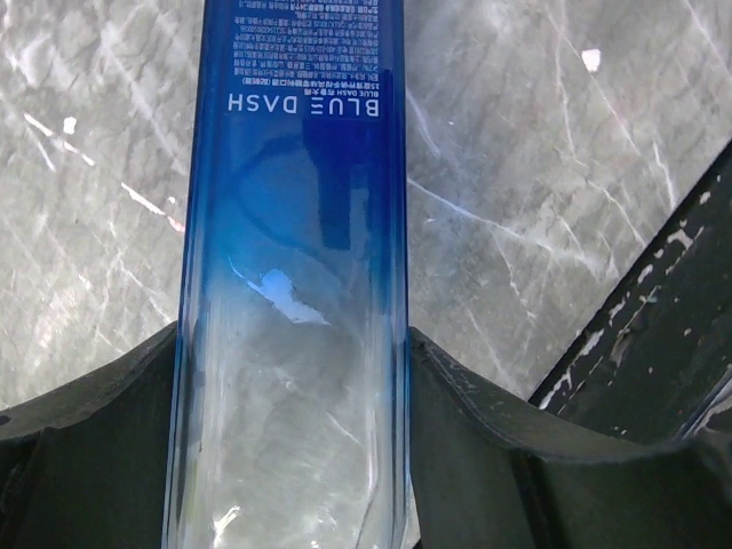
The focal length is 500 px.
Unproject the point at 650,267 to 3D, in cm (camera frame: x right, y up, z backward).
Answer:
(13.1, 0.3, -24.1)

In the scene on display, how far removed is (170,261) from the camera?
229 millimetres

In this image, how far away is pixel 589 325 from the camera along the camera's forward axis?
0.24 m

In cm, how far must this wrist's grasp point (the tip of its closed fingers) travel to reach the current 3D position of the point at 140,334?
12.2

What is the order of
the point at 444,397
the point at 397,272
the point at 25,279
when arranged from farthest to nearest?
1. the point at 25,279
2. the point at 397,272
3. the point at 444,397

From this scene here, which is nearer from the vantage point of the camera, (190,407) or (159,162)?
(190,407)

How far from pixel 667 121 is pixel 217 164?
8.35 inches

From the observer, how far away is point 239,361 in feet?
0.38

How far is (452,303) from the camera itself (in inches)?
9.36

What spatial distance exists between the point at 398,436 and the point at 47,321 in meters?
0.20

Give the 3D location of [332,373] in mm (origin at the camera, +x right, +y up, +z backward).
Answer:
(-8, -24, -119)

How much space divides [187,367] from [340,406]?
3.8cm

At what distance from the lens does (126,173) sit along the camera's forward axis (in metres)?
0.23

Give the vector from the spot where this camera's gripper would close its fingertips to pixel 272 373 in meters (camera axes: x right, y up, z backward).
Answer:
(-0.002, -0.005, 0.031)

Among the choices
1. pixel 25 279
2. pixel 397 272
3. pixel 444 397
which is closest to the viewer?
pixel 444 397

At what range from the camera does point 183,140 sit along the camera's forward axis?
22.5 centimetres

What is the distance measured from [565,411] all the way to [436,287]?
0.281 ft

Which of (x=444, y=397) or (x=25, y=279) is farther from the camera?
(x=25, y=279)

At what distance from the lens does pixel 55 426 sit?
0.07m

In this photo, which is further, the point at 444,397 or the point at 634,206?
the point at 634,206

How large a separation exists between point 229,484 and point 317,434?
0.078ft

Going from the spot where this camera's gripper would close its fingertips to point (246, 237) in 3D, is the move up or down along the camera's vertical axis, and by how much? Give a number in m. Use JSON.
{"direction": "up", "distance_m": 0.028}

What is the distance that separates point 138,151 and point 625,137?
22.6 centimetres

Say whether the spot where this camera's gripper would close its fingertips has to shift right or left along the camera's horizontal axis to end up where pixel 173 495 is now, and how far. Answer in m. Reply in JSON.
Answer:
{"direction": "left", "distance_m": 0.025}

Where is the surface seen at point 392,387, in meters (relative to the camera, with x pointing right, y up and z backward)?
(0.006, -0.028, -0.122)

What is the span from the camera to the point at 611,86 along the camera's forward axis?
23.5 centimetres

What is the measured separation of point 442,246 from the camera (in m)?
0.24
